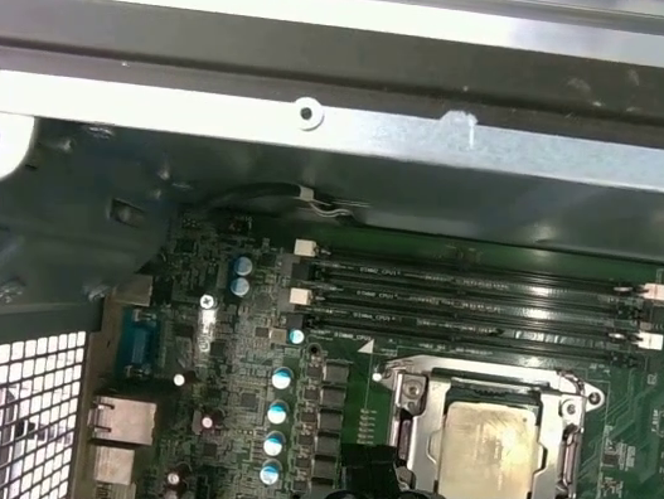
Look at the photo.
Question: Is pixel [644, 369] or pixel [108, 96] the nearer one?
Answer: Pixel [108, 96].

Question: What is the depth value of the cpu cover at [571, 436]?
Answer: Around 21.1 centimetres.

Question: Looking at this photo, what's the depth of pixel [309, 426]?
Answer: Around 21.7 centimetres.

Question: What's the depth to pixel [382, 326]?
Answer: Around 22.0 centimetres.

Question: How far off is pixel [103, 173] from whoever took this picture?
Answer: Around 12.6 centimetres.

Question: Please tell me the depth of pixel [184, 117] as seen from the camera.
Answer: Around 7.7 centimetres.

